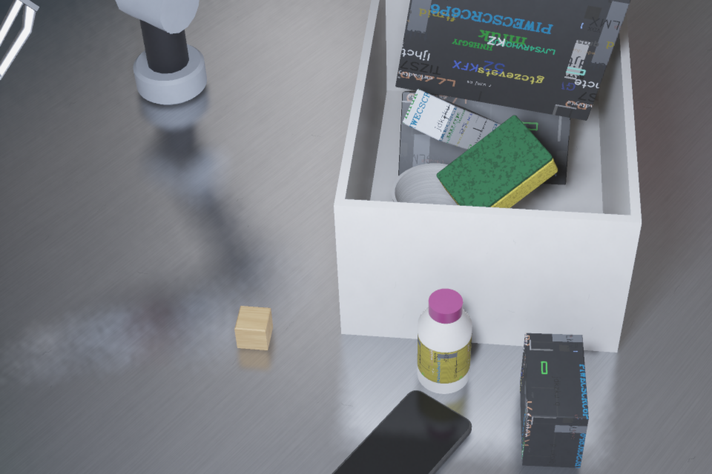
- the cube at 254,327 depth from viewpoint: 1147 mm.
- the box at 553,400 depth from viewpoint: 1024 mm.
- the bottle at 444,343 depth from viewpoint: 1073 mm.
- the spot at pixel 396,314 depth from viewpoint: 1148 mm.
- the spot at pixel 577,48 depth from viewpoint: 1144 mm.
